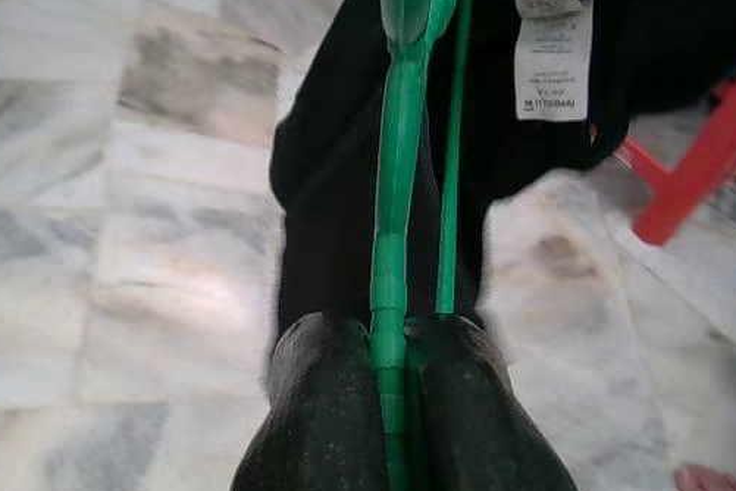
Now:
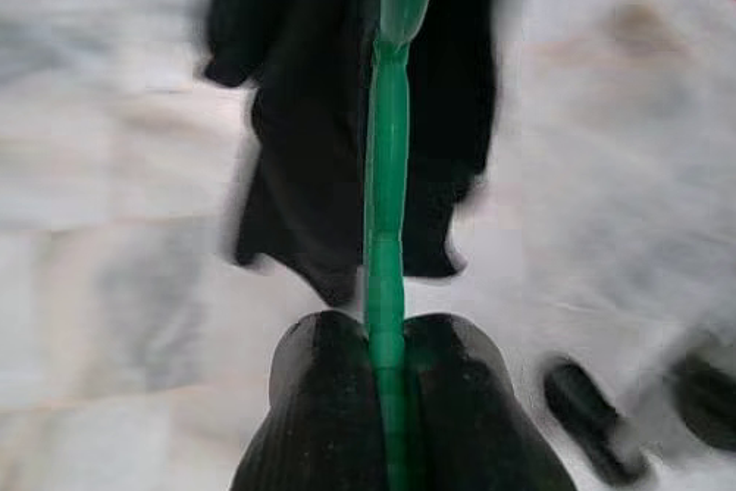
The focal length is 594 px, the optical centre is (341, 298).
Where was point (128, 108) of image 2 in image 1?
[101, 296]
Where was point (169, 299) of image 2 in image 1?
[115, 487]
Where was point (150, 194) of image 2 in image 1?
[111, 379]
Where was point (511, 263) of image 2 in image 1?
hidden
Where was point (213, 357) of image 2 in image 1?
out of view
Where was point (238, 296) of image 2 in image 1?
[187, 487]
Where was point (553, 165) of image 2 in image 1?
hidden
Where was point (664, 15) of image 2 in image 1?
[585, 248]
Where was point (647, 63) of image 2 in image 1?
[574, 287]
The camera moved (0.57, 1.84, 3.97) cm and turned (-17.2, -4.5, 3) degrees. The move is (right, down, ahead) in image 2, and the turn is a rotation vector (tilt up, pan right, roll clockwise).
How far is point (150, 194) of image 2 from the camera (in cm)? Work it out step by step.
Match in image 1: (111, 379)
Lens distortion: small
With the camera's turn undone = (111, 379) rotated by (17.2, 4.5, -3) degrees = (163, 210)
Shift in y = 210 − 194 = 16 px
Pixels from centre = 210 − 298 = -88 px
Depth = (focal length × move down − pixels from centre × move ahead) ÷ shift = (594 × 1.84 − (-88) × 3.97) ÷ 16 = (1092.96 − (-349.36)) ÷ 16 = 1442.32 ÷ 16 = 90.1 cm
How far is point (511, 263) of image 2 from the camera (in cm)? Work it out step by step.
Match in image 1: hidden, so can't triangulate
Depth by eye ≈ 87.9 cm
